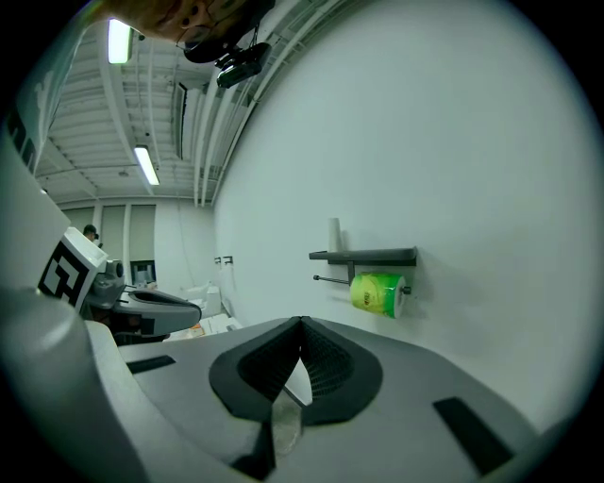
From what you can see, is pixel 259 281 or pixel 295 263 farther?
pixel 259 281

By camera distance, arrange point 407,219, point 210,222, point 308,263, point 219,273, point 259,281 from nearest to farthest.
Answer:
1. point 407,219
2. point 308,263
3. point 259,281
4. point 219,273
5. point 210,222

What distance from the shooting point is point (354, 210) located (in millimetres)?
412

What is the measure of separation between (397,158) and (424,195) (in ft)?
0.389

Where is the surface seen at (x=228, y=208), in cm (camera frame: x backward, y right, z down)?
(-184.5, -103.1, -48.9)

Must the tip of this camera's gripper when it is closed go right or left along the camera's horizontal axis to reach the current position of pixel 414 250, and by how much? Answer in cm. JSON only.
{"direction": "right", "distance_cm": 27.3}

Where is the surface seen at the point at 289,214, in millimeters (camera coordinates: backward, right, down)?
(-682, -63, -137)

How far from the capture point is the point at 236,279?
1.594 meters

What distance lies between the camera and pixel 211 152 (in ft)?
5.463

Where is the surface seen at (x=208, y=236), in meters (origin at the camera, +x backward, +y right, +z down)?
(-3.542, -2.615, -0.180)

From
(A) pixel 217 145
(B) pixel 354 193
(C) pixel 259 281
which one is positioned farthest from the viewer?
(A) pixel 217 145

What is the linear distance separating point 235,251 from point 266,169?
3.437 ft

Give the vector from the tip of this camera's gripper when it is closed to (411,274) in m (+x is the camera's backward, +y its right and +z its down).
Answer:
(-0.183, 0.271, 0.025)

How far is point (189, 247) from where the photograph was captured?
3.245 m

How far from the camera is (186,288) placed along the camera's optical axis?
301.7 centimetres

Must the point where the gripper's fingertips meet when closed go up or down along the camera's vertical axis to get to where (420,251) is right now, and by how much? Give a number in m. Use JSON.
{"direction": "up", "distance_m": 0.033}

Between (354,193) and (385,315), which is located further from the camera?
(354,193)

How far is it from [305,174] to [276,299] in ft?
2.285

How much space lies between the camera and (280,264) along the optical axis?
753 mm

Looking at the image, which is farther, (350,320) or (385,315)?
(350,320)

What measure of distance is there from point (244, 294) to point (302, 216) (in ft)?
3.688

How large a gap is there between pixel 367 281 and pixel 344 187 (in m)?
0.300

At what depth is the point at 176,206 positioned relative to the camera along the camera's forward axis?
3.219 metres

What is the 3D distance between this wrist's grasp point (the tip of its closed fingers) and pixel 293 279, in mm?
578

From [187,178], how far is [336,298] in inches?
147.64

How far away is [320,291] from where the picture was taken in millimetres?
530

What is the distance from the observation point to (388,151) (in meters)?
0.312
